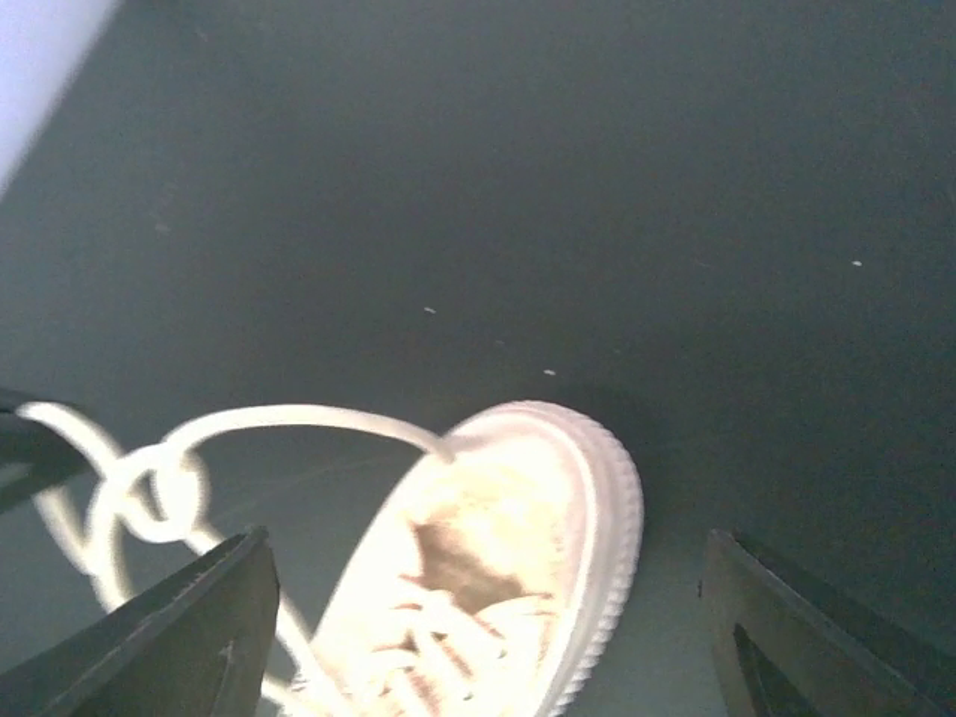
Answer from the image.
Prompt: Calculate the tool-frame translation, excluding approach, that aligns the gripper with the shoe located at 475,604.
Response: You'd move 0.3 centimeters left and 9.3 centimeters down.

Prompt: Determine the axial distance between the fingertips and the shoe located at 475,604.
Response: About 7.3 centimeters along the axis.

